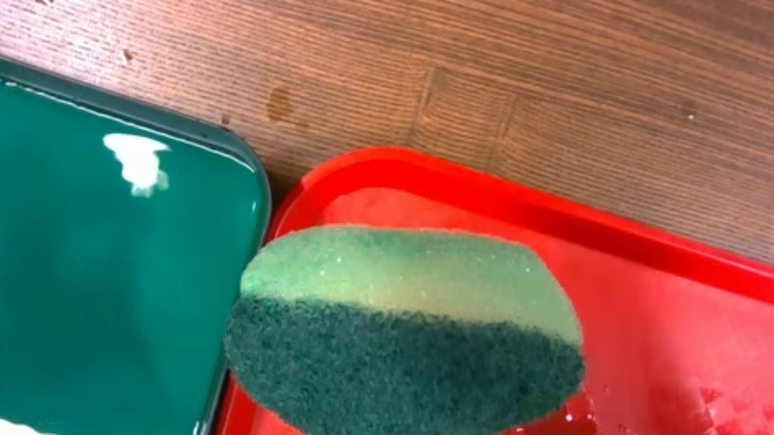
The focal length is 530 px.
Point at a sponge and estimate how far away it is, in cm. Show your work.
Position in the image: (403, 342)
Endpoints: (230, 325), (564, 399)
Size in pixels = √((564 − 230)² + (399 − 325)²) = 342 px
Actual size ≈ 5.1 cm
Depth = focal length × actual size ÷ size in pixels = 530 × 5.1 ÷ 342 = 7.9 cm
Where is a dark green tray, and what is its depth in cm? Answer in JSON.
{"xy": [54, 269], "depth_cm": 21.6}
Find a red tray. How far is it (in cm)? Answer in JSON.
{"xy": [735, 419], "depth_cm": 25.9}
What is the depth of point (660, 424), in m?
0.26
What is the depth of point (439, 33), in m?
0.21
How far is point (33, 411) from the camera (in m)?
0.23
